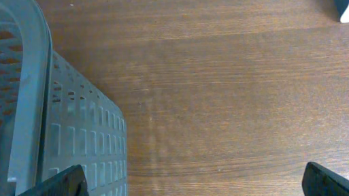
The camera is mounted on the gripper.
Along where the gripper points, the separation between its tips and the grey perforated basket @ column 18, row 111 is 5.1 cm.
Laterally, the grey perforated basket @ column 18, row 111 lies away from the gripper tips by 11.3 cm left.
